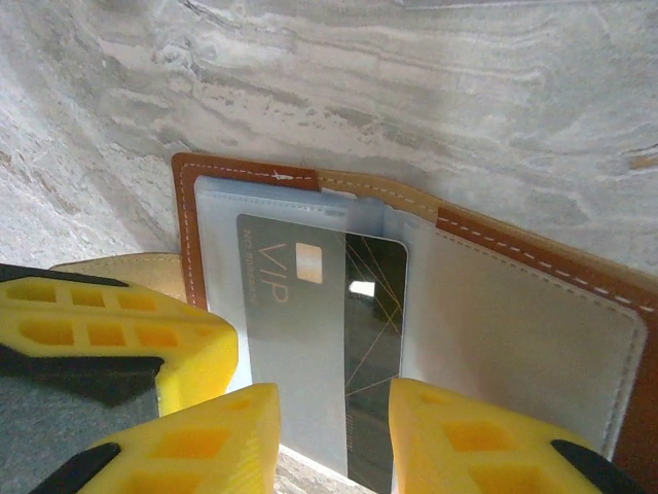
[request] How far does the camera sit from pixel [210, 115], in millimeters? Return JSON.
[reply] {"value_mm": 131}
[request] How far away does pixel [86, 31] sit from the point where this was shot, in millimeters? Return JSON.
[reply] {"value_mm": 146}
[request] Estimate the camera's range to pixel [567, 205]. I need it in millimeters. Return JSON.
[reply] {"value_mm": 90}
[request] How far into the scene is pixel [506, 296], counting from the camera, in millimeters? Return JSON.
[reply] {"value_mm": 86}
[request] Compute the depth of pixel [511, 419] in camera coordinates. I need it in millimeters. Return JSON.
[reply] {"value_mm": 70}
[request] Camera distance of pixel [599, 283], in millimeters? Return JSON.
[reply] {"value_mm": 77}
